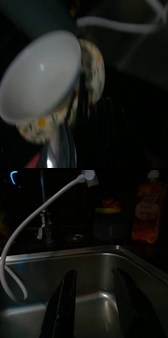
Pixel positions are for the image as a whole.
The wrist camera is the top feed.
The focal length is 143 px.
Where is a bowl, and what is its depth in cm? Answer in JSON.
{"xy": [40, 75], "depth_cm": 26.3}
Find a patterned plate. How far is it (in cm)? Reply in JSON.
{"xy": [94, 75], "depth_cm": 23.0}
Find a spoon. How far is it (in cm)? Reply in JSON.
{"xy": [61, 150], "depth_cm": 13.5}
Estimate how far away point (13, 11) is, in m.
0.26
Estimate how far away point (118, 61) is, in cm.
49.3
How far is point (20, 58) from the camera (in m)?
0.26
